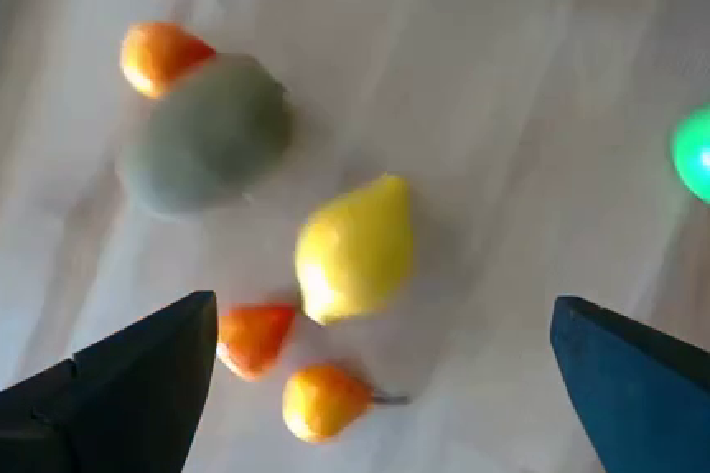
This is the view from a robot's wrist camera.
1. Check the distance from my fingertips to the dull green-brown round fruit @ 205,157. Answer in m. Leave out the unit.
0.110
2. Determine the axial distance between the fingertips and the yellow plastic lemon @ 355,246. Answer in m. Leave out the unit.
0.087
